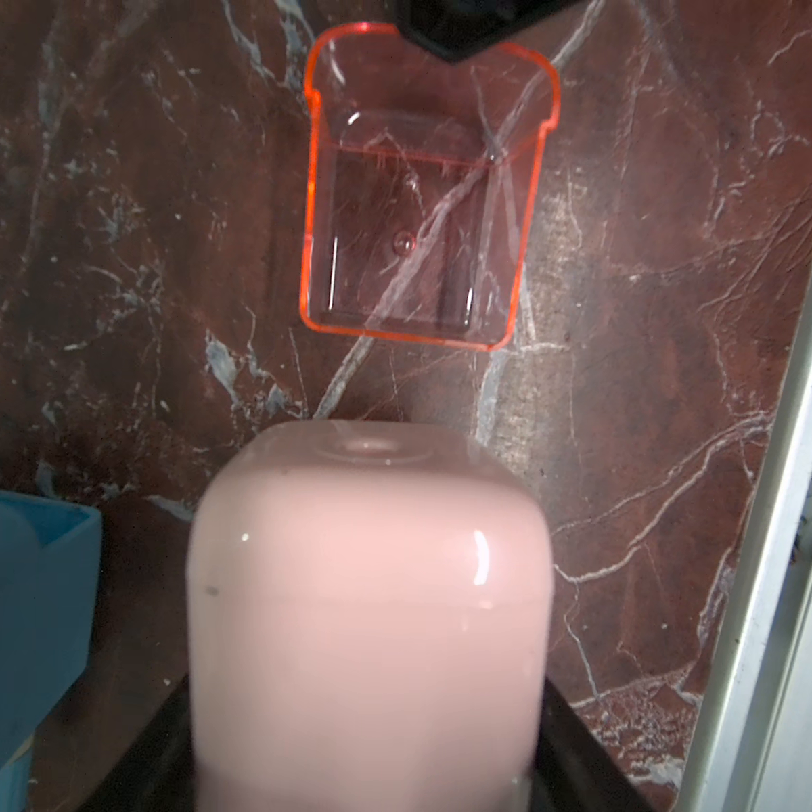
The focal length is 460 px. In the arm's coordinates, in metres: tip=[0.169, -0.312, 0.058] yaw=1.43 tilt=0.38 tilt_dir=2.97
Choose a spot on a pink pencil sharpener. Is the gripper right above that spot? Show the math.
Pink pencil sharpener: at (369, 619)
Where the gripper would land: (358, 559)
Error right in the picture ≈ 0.001 m
Error up in the picture ≈ 0.025 m, after correcting for the viewing angle (in raw pixels, the point is below the landing spot)
Picture right, in the arm's axes = (cos(yaw), sin(yaw)) = (cos(1.43), sin(1.43)) = (0.140, 0.990)
Picture up, in the arm's axes = (-sin(yaw), cos(yaw)) = (-0.990, 0.140)
Move = error right × picture right + error up × picture up = 0.001 × (0.140, 0.990) + 0.025 × (-0.990, 0.140) = (-0.025, 0.004) m
Target = tip + move = (0.169, -0.312) + (-0.025, 0.004) = (0.144, -0.308) m
Distance to move = √((-0.025)² + 0.004²) = 0.025 m
Lined up (within 0.02 m)? 0.025 ≥ 0.02, so no
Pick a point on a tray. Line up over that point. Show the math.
Tray: at (421, 212)
Where the gripper would land: (358, 559)
Error right in the picture ≈ 0.019 m
Error up in the picture ≈ 0.098 m
Picture right, in the arm's axes = (cos(yaw), sin(yaw)) = (cos(1.43), sin(1.43)) = (0.140, 0.990)
Picture up, in the arm's axes = (-sin(yaw), cos(yaw)) = (-0.990, 0.140)
Move = error right × picture right + error up × picture up = 0.019 × (0.140, 0.990) + 0.098 × (-0.990, 0.140) = (-0.094, 0.033) m
Target = tip + move = (0.169, -0.312) + (-0.094, 0.033) = (0.075, -0.279) m
Distance to move = √((-0.094)² + 0.033²) = 0.100 m
Lined up before the move (within 0.02 m)? 0.100 ≥ 0.02, so no
